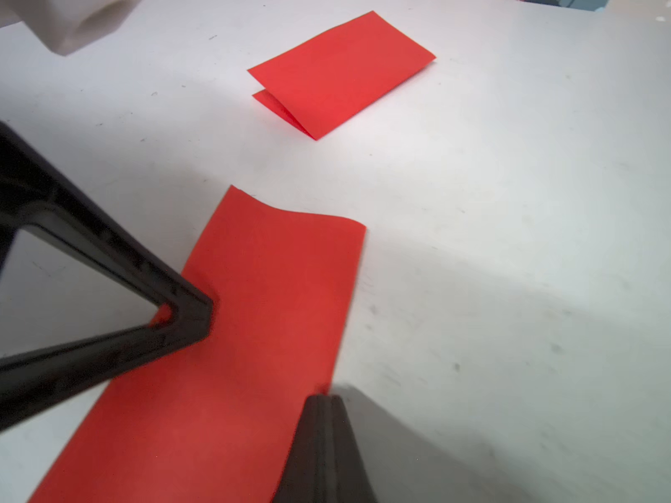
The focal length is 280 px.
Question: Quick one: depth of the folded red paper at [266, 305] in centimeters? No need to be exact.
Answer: Around 12 cm.

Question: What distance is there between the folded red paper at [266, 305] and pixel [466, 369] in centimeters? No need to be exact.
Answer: Around 8 cm.

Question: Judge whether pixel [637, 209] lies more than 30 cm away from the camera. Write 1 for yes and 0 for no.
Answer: 0

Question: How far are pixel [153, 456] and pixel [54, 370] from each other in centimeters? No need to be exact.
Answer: Around 4 cm.

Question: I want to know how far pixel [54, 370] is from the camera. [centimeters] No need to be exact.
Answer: Around 6 cm.

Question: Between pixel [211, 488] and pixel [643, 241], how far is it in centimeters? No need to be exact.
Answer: Around 21 cm.

